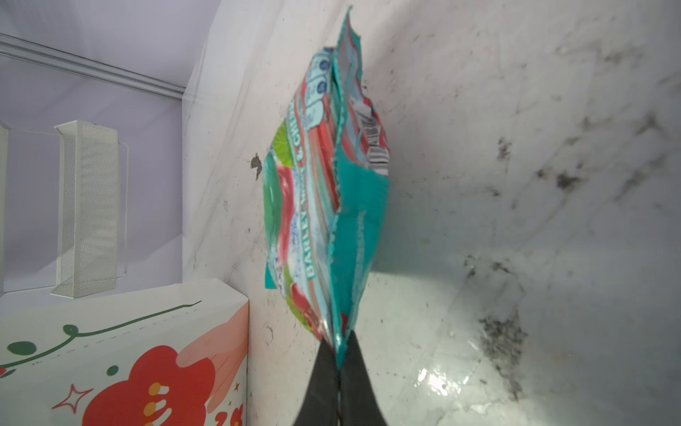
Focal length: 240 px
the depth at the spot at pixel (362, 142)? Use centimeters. 10.5 centimeters
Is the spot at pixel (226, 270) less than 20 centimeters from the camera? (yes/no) no
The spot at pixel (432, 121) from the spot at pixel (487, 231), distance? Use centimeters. 5.3 centimeters
